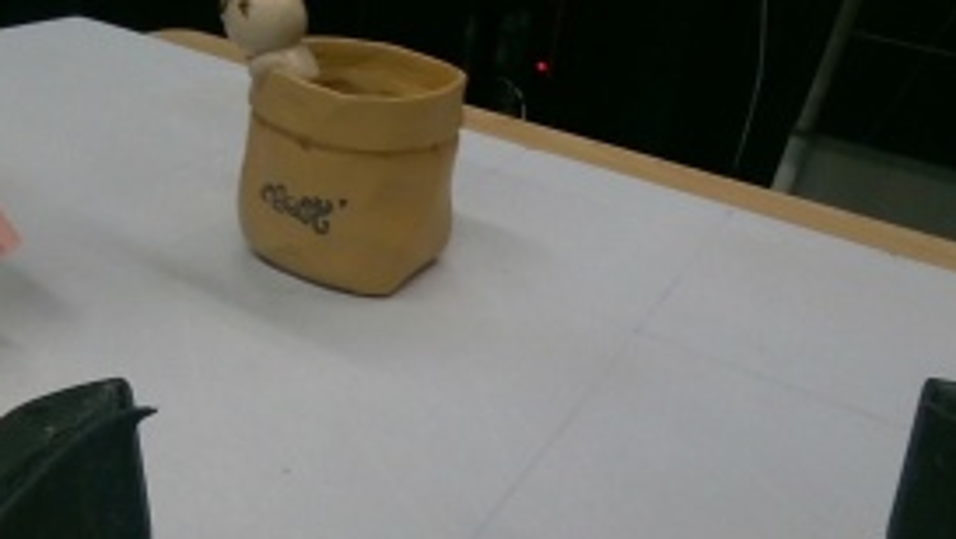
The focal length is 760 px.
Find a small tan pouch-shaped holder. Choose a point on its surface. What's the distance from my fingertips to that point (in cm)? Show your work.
Where the fingertips would meet: at (514, 429), depth: about 11.2 cm
Small tan pouch-shaped holder: at (355, 131), depth: about 25.3 cm
Forward = object depth - fingertip depth = 25.3 - 11.2 = 14.1 cm
Right of the fingertips: about -4.2 cm
Down from the fingertips: about -9.1 cm
Total distance = sqrt(forward^2 + right^2 + down^2) = sqrt(14.1^2 + (-4.2)^2 + (-9.1)^2) = 17.3 cm
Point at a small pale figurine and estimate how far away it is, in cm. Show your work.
Location: (260, 8)
Opposite edges: (230, 31), (307, 23)
Apparent span = sqrt((307 - 230)^2 + (31 - 23)^2) = 77 px
Physical span: about 2.6 cm
Depth = focal length * physical span / apparent span = 760 * 2.6 / 77 = 25.7 cm
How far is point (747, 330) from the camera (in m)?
0.299
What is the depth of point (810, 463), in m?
0.237
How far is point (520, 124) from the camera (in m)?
0.530
